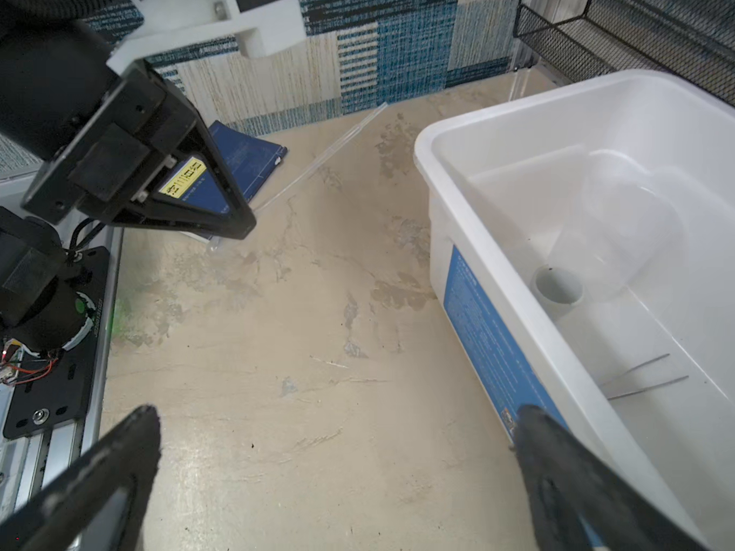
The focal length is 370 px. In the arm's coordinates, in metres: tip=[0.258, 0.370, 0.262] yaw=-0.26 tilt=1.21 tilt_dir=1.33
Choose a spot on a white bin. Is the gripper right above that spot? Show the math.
White bin: pixel (471, 129)
Going straight down, the gripper lands at: (356, 528)
Error right in the image ≈ 0.107 m
Error up in the image ≈ 0.221 m
Image right, in the arm's axes = (cos(yaw), sin(yaw)) = (cos(-0.26), sin(-0.26)) = (0.966, -0.257)
Image up, in the arm's axes = (-sin(yaw), cos(yaw)) = (0.257, 0.966)
Move = error right * image right + error up * image up = 0.107 * (0.966, -0.257) + 0.221 * (0.257, 0.966) = (0.160, 0.186) m
New position = tip + move = (0.258, 0.370) + (0.160, 0.186) = (0.418, 0.556) m
Distance to move = sqrt(0.160^2 + 0.186^2) = 0.245 m
Lined up (within 0.02 m)? 0.245 >= 0.02, so no
